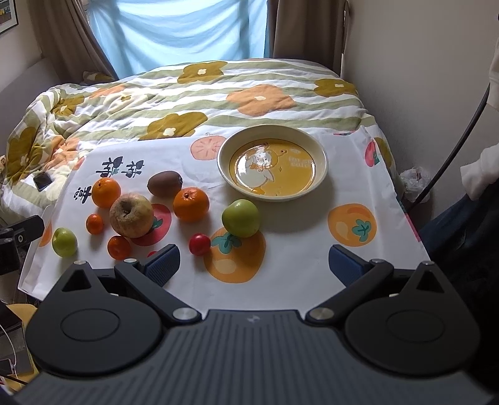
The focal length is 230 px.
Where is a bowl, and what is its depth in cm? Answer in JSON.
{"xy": [267, 162], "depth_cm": 44.7}
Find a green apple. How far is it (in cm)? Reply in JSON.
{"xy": [241, 215], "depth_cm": 32.7}
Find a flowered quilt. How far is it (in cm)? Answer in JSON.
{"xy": [219, 97], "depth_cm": 98.2}
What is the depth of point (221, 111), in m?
0.906
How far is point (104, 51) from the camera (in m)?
1.288
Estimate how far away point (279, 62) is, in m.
1.215
